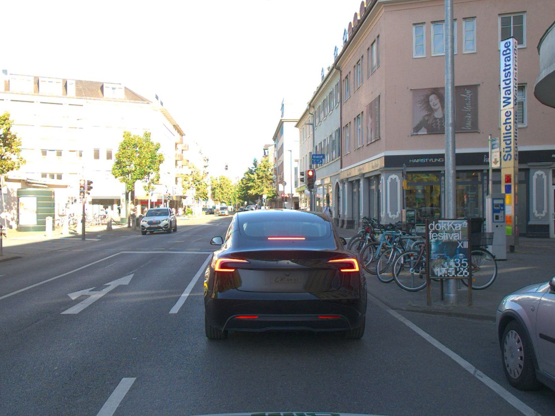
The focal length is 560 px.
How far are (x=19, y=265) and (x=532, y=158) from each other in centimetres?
2150

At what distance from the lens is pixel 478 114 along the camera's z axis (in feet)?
86.1

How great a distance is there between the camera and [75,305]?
8.74 meters

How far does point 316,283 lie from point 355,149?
30.0 metres

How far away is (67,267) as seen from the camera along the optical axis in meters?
14.7

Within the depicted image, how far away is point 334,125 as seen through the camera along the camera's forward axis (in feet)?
141

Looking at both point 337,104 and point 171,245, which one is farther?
point 337,104

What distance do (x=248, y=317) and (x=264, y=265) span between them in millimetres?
534

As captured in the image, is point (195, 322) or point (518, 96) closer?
point (195, 322)

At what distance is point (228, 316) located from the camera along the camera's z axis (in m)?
5.64

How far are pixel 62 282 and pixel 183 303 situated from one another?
405 cm

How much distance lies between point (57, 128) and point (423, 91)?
64.4 metres

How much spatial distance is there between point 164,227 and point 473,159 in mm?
18223

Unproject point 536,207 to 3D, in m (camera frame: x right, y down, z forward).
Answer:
(11.68, -0.03, 25.48)

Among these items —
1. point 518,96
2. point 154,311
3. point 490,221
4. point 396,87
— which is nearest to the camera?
point 154,311

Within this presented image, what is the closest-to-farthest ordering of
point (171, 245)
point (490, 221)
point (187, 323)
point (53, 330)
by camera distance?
point (53, 330)
point (187, 323)
point (490, 221)
point (171, 245)

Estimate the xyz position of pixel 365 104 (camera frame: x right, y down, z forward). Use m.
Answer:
(5.01, -5.63, 32.08)

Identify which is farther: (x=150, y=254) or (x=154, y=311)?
(x=150, y=254)

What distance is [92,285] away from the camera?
11056 mm

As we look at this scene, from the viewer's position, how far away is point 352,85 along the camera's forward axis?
35864 millimetres

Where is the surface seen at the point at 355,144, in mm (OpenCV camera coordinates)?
(4896, -3828, 35323)

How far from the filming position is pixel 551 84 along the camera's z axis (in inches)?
432

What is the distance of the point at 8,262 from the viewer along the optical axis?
17.2m
